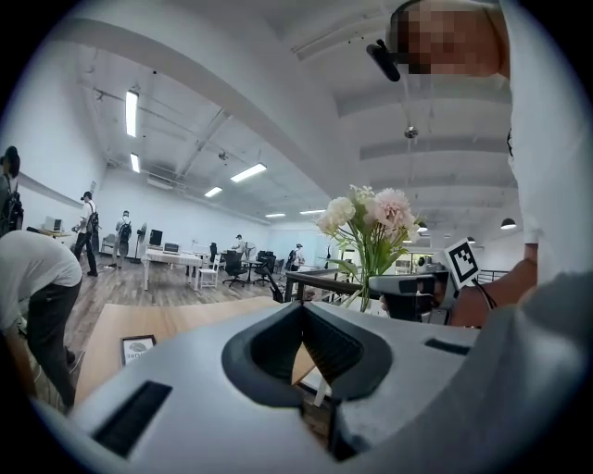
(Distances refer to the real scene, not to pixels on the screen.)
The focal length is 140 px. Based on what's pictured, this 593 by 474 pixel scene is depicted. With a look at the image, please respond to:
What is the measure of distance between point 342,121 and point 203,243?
5783 mm

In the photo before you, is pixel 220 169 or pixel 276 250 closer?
pixel 220 169

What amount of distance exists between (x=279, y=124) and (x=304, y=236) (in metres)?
4.709

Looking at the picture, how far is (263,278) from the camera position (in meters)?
4.342

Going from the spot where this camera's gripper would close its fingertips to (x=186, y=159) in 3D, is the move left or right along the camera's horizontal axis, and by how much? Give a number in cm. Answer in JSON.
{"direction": "left", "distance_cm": 310.7}

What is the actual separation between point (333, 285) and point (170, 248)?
3.292m

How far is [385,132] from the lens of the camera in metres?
2.094

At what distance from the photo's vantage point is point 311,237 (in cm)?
545.7

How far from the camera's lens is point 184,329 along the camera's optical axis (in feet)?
1.525

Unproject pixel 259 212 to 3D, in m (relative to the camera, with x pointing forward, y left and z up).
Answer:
(5.938, 1.627, 1.019)

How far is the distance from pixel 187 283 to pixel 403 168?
6.121 metres

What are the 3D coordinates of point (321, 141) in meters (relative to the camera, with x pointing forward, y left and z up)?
(1.422, -0.275, 1.094)

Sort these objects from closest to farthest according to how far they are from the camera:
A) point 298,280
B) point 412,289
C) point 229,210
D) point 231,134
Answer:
point 412,289, point 298,280, point 231,134, point 229,210

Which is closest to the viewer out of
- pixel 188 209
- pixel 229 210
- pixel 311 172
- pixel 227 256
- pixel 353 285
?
pixel 353 285

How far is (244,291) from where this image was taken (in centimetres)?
319.3

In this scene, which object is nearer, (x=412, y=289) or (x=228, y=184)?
(x=412, y=289)

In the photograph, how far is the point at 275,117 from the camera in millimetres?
846

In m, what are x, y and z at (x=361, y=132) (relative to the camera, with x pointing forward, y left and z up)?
(2.254, -1.278, 2.042)

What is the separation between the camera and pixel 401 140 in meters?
2.125

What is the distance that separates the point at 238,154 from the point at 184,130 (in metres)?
1.402

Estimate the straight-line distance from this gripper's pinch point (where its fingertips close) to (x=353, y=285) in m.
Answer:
0.919

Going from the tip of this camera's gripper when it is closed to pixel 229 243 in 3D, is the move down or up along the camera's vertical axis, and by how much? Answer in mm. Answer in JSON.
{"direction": "down", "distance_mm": 303}

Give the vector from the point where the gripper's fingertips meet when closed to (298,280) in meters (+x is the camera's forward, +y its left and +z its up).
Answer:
(1.040, -0.006, -0.322)

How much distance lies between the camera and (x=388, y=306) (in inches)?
7.56

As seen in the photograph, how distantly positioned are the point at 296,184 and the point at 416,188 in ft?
12.545

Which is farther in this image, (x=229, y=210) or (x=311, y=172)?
(x=229, y=210)

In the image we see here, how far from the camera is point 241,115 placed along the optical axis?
30.16 inches
